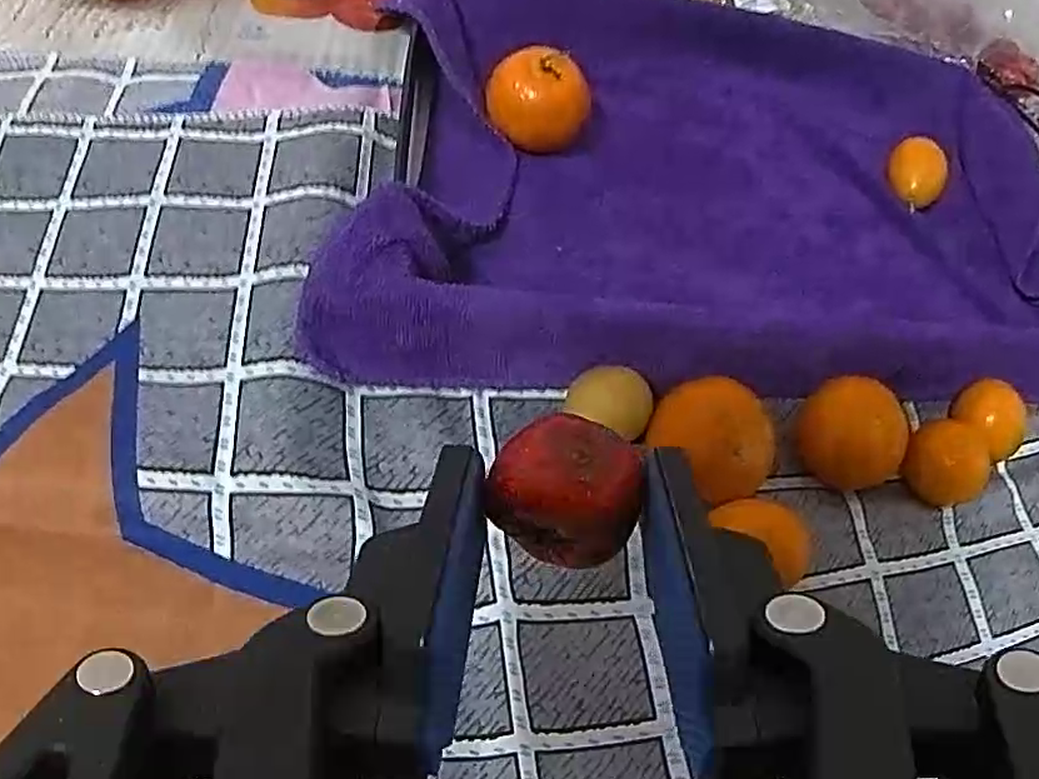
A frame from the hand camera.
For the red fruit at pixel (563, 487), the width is 2.3 centimetres.
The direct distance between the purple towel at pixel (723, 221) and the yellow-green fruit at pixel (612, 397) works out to 11.8 centimetres.
